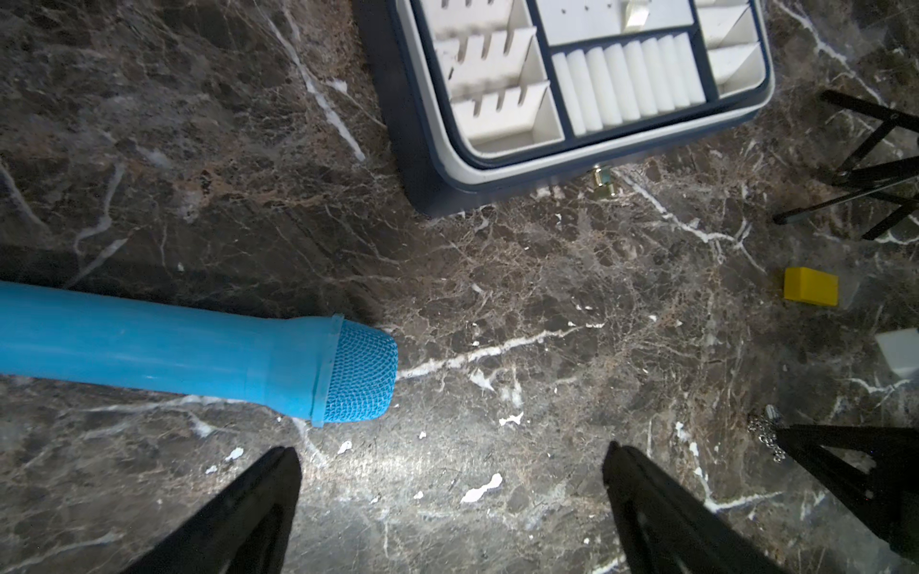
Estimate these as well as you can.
(1) For this frame, decide whether the end effector is aligned with the blue microphone to within 3.4 centimeters.
1) No
2) Yes
Solution: 1
(2) lateral delta fingertips to the small yellow block
1) left 35 centimeters
2) right 35 centimeters
Solution: 2
(3) Along the approach vector, what's the offset from the TCP to the small yellow block?
1) 67 centimeters
2) 119 centimeters
3) 37 centimeters
4) 21 centimeters
Solution: 4
(4) How far forward is the blue microphone, measured from the fingertips along where the gripper points?
1) 4 centimeters
2) 9 centimeters
3) 18 centimeters
Solution: 1
